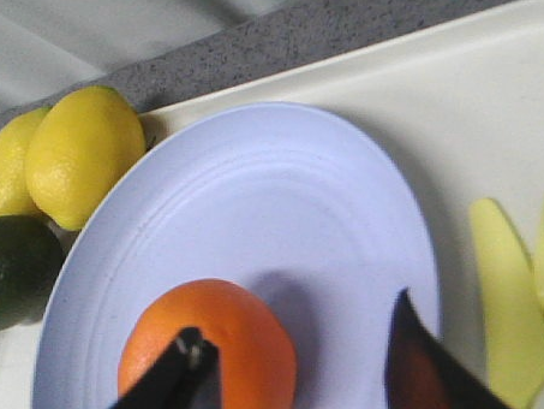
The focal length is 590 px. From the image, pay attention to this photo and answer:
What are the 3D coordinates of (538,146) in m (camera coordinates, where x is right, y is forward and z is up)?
(0.104, 0.229, 0.023)

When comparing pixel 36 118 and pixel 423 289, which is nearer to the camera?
pixel 423 289

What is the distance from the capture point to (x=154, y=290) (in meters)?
0.33

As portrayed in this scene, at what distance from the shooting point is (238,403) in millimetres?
203

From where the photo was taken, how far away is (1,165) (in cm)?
36.5

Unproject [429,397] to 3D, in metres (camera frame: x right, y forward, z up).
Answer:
(0.022, 0.084, -0.027)

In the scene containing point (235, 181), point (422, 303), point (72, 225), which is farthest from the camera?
point (72, 225)

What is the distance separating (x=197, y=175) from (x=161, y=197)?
2.5 cm

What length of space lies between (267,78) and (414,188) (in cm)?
10.9

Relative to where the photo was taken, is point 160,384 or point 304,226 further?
point 304,226

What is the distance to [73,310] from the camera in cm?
33.1

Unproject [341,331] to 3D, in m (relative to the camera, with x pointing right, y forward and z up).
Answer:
(0.030, 0.251, -0.054)

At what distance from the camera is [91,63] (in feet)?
1.42

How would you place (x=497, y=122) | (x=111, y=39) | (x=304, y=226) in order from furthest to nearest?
(x=111, y=39) > (x=304, y=226) > (x=497, y=122)

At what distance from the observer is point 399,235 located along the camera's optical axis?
9.86 inches

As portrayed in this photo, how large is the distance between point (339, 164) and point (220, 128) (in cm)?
7.1

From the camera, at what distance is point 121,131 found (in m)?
0.34

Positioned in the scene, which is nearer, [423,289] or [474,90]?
[423,289]

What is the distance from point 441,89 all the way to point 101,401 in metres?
0.23

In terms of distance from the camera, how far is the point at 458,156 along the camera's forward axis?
248 mm

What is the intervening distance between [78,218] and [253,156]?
109 millimetres

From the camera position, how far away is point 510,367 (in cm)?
20.5

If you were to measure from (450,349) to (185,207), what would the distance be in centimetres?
17.0
